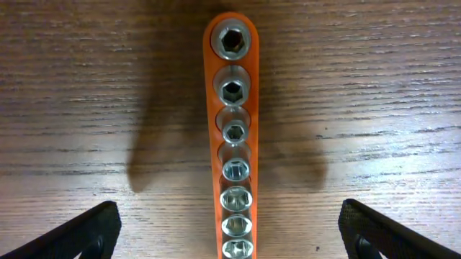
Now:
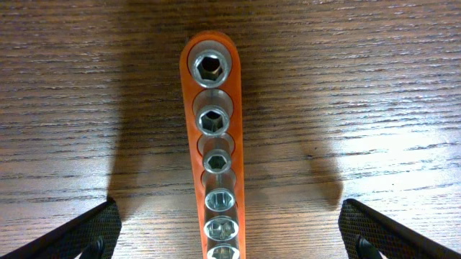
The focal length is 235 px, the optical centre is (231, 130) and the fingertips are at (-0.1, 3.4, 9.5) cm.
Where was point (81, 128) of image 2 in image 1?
[107, 104]
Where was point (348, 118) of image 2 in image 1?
[358, 99]
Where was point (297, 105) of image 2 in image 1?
[310, 85]
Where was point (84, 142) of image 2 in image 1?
[109, 117]
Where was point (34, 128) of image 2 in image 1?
[64, 103]
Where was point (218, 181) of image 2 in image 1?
[235, 151]
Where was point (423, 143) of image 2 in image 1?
[431, 126]
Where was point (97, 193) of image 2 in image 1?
[118, 167]
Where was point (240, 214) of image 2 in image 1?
[254, 188]
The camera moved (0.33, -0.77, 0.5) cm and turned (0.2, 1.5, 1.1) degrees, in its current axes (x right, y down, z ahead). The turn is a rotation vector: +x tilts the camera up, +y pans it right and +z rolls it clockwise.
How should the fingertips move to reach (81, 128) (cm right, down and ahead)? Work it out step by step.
Match in image 1: (107, 104)
Lens distortion: small
Without the rotation = (107, 104) rotated by (-0.2, -1.5, -1.1) degrees = (99, 107)
Disparity in y = 107 - 128 = -21 px
Pixels from centre = 107 - 130 = -23 px
Depth = (focal length * move down - pixels from centre * move ahead) / disparity = (235 * (-0.77) - (-23) * 0.5) / (-21) = (-180.95 - (-11.5)) / (-21) = -169.45 / (-21) = 8.1 cm
Right of the camera = (x - centre x) * depth / focal length = (81 - 231) * 8.1 / 235 = -5.2 cm
Down from the camera = (y - centre y) * depth / focal length = (128 - 130) * 8.1 / 235 = -0.1 cm
Offset = (right, down, depth) - fingertips = (-5.2, -0.1, 8.1) - (-0.1, 3.4, 9.5) = (-5.1, -3.5, -1.4) cm
Between the fingers? no
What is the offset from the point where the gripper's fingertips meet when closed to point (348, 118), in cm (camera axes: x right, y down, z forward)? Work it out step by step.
Match in image 1: (358, 99)
Lens distortion: small
Without the rotation = (358, 99) rotated by (-0.2, -1.5, -1.1) degrees = (350, 98)
Disparity in y = 98 - 118 = -20 px
Pixels from centre = 98 - 130 = -32 px
Depth = (focal length * move down - pixels from centre * move ahead) / disparity = (235 * (-0.77) - (-32) * 0.5) / (-20) = (-180.95 - (-16)) / (-20) = -164.95 / (-20) = 8.2 cm
Right of the camera = (x - centre x) * depth / focal length = (348 - 231) * 8.2 / 235 = 4.1 cm
Down from the camera = (y - centre y) * depth / focal length = (118 - 130) * 8.2 / 235 = -0.4 cm
Offset = (right, down, depth) - fingertips = (4.1, -0.4, 8.2) - (-0.1, 3.4, 9.5) = (4.2, -3.8, -1.3) cm
Between the fingers? no
